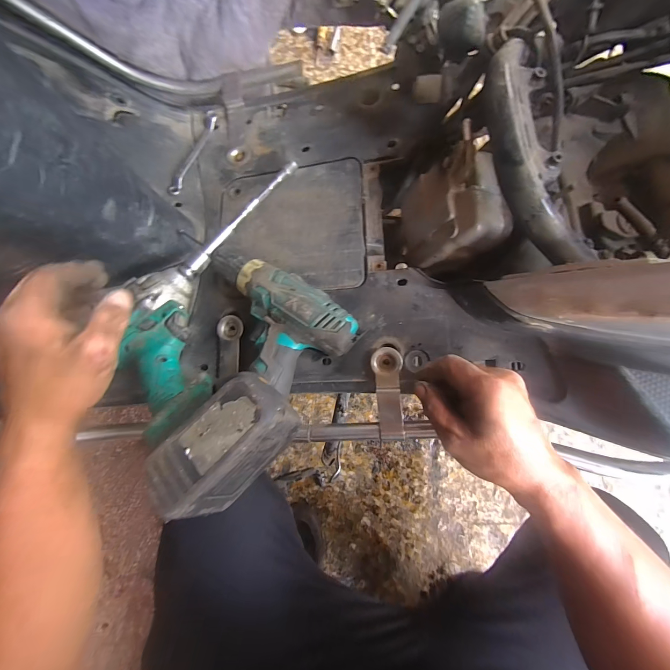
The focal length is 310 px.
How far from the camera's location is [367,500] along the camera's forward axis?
2.091 feet

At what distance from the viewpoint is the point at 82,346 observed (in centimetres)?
22.1

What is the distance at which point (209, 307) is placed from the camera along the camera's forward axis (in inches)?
15.55

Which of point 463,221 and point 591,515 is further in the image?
point 463,221

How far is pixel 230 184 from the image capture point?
0.423 m

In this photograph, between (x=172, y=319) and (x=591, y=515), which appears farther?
(x=172, y=319)

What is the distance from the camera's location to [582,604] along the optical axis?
0.738ft

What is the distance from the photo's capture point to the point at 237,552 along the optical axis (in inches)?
13.27

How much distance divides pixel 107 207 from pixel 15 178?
0.072 metres

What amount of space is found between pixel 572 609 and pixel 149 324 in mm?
445

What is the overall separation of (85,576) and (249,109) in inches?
22.23

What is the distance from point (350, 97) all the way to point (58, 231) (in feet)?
1.230

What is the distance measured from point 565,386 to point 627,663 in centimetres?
18.8

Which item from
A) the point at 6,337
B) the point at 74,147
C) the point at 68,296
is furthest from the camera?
the point at 74,147

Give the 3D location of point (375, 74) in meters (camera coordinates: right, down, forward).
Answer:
(0.053, -0.343, 0.403)

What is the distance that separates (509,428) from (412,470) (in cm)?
47.1

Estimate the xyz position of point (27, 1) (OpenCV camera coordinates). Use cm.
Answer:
(-37.0, -40.1, 36.7)

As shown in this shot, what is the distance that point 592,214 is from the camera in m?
0.297

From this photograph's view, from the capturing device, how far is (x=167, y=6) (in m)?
0.356

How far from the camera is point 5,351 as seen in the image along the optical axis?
0.208 meters

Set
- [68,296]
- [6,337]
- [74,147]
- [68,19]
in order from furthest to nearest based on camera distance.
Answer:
[68,19] → [74,147] → [68,296] → [6,337]

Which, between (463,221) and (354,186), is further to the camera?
(354,186)

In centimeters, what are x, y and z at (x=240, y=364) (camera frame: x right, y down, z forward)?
(-11.5, 3.6, 37.1)
